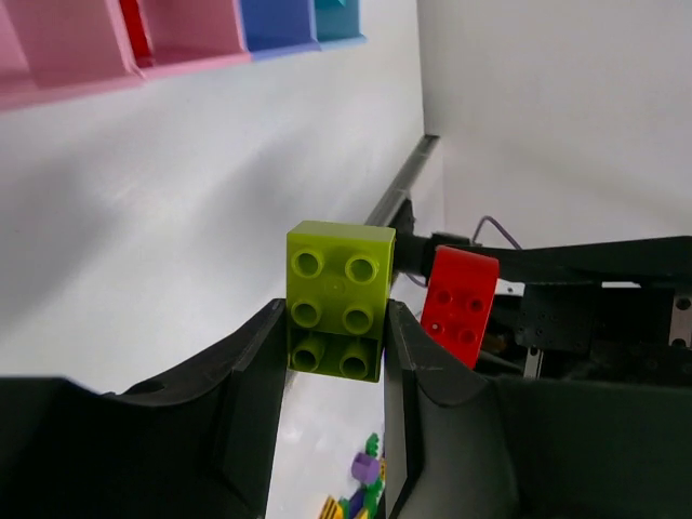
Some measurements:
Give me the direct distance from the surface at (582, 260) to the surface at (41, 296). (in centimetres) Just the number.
28.8
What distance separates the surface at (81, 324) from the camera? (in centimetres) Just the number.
24.9
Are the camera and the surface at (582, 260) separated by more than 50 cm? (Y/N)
N
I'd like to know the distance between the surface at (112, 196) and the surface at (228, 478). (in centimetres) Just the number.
22.5
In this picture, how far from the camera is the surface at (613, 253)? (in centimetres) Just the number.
21.4
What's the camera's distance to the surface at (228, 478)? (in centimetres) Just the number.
7.7
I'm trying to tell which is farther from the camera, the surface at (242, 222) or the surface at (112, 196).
surface at (242, 222)
